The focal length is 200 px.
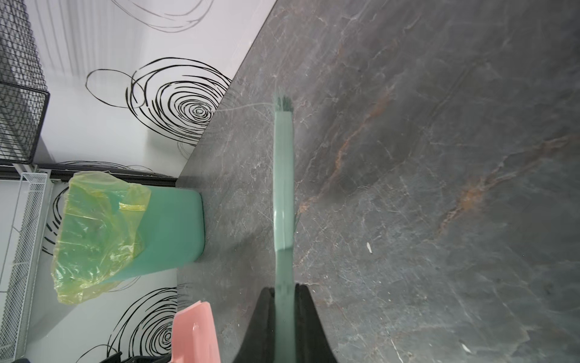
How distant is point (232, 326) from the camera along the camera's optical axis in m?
0.386

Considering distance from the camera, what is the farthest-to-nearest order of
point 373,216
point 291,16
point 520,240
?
point 291,16, point 373,216, point 520,240

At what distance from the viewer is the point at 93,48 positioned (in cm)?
40.3

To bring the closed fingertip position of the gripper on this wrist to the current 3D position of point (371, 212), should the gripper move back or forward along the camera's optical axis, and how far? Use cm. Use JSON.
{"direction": "forward", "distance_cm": 9.6}

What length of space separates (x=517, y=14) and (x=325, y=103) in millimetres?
151

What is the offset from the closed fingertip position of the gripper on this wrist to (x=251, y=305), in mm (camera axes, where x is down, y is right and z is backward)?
(144, -52, -243)

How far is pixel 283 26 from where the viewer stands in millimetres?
321

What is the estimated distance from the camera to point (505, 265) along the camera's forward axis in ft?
0.402

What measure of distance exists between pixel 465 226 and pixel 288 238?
13.3 centimetres

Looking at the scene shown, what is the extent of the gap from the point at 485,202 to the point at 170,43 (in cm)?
54.3

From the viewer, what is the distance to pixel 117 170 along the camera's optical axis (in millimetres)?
792

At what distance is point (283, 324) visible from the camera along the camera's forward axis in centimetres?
7.3

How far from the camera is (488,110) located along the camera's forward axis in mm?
133

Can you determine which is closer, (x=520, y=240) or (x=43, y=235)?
(x=520, y=240)

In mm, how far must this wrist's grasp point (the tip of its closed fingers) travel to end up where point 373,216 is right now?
128

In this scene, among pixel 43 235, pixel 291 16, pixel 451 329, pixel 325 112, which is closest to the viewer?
pixel 451 329

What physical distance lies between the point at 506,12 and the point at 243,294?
1.397 feet

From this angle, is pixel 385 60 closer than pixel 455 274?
No

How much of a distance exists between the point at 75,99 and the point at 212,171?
0.362 metres

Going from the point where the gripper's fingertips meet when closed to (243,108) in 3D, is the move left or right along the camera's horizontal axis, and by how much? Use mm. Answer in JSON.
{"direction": "left", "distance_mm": 80}

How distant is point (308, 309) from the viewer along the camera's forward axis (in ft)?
0.251

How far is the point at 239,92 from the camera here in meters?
0.432

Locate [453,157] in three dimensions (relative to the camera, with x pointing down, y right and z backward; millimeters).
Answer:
(-16, 122, -145)

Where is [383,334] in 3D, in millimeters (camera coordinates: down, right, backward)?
(124, 86, -174)

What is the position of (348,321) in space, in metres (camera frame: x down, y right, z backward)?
(0.130, 0.064, -0.200)

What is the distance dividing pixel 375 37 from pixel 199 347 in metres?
0.378
